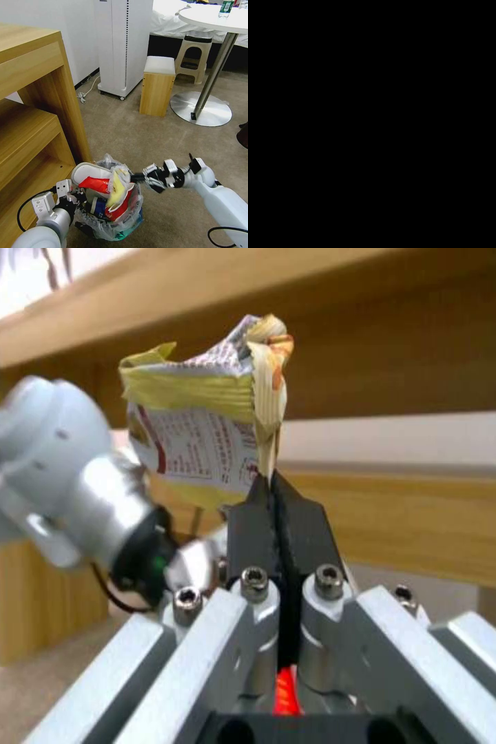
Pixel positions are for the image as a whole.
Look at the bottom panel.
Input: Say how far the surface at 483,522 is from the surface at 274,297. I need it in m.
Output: 0.335 metres
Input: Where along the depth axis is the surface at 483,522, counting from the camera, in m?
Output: 0.376 metres
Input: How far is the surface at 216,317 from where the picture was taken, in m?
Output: 0.526 metres
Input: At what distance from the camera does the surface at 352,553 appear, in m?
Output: 0.451 metres
